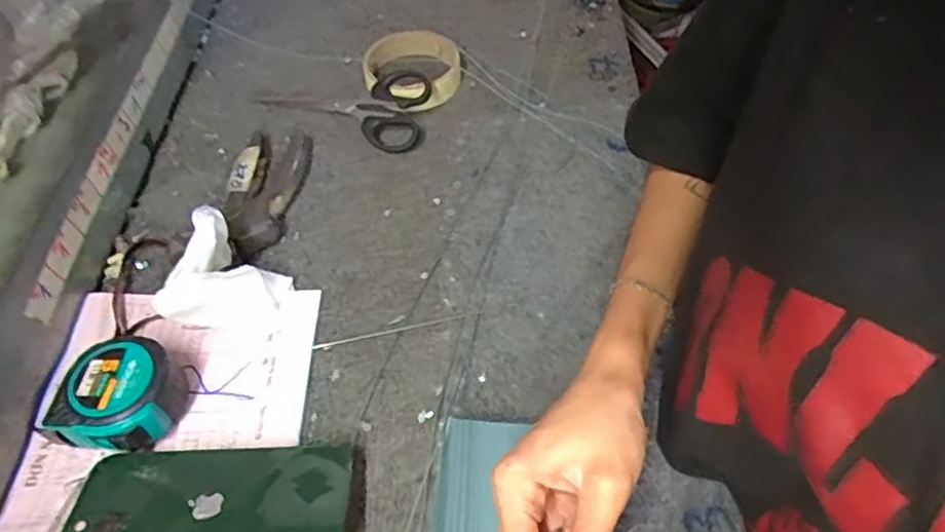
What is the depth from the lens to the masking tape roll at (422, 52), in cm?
59.2
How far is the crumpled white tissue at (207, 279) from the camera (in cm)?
42.6
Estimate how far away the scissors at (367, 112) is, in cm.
56.4
